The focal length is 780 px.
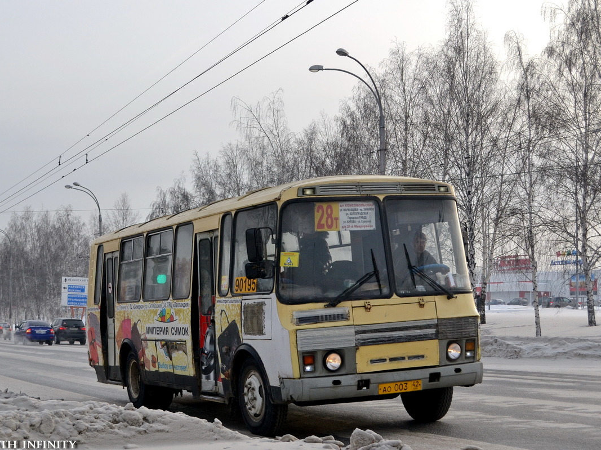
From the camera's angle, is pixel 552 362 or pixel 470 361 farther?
pixel 552 362

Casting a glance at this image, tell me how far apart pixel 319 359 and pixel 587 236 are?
70.9 feet

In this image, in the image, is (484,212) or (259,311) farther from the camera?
(484,212)

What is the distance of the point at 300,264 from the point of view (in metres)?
7.96

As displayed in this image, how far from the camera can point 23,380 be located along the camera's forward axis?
17475 millimetres

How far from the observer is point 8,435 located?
6.48 m

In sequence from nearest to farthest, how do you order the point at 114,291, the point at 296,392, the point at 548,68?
the point at 296,392 < the point at 114,291 < the point at 548,68

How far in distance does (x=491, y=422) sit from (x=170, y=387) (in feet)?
14.8

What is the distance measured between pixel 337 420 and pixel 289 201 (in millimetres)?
2932

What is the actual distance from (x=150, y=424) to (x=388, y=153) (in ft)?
105

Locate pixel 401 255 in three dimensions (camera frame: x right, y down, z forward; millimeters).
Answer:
(1072, 319, 8237)

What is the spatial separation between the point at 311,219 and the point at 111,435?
2.93 metres

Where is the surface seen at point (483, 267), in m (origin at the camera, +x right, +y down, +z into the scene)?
(8.78, 2.04, 37.39)

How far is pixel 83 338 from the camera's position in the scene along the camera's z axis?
155ft

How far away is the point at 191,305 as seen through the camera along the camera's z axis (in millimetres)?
10081

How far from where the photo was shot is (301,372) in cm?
763

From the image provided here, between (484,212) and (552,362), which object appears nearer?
(552,362)

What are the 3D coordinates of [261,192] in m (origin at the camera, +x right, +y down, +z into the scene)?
(-0.46, -0.38, 9.12)

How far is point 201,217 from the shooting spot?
1011 cm

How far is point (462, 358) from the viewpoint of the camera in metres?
8.23

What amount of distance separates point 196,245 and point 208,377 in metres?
1.74

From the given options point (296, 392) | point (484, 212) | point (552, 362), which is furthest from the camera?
point (484, 212)

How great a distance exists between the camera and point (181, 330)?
33.9 ft
